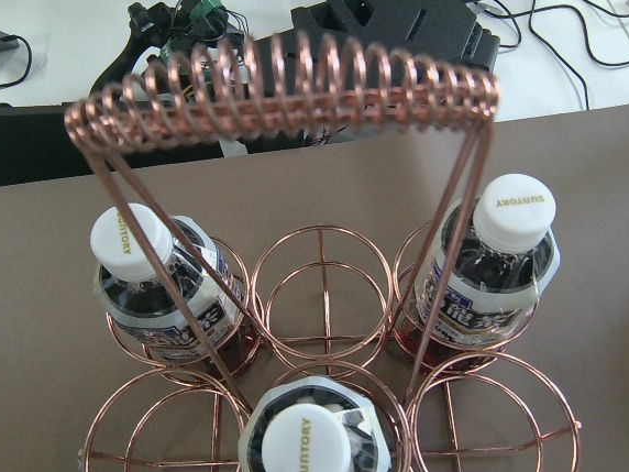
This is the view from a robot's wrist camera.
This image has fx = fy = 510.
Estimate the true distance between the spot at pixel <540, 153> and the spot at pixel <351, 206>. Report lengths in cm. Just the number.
18.9
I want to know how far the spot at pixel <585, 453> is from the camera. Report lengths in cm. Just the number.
36.0
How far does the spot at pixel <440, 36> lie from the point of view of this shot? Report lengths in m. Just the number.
0.531
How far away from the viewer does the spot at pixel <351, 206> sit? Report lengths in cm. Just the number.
46.8
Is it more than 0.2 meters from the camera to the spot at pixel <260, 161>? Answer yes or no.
yes
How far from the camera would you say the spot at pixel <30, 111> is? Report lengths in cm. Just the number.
48.7
